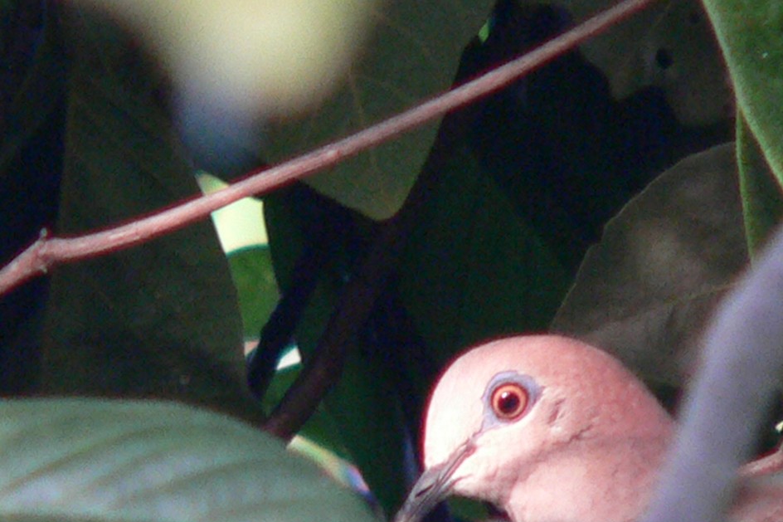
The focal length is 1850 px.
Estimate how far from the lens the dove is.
Its depth is about 0.442 m.
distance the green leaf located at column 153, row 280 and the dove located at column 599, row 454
Around 0.118 m.
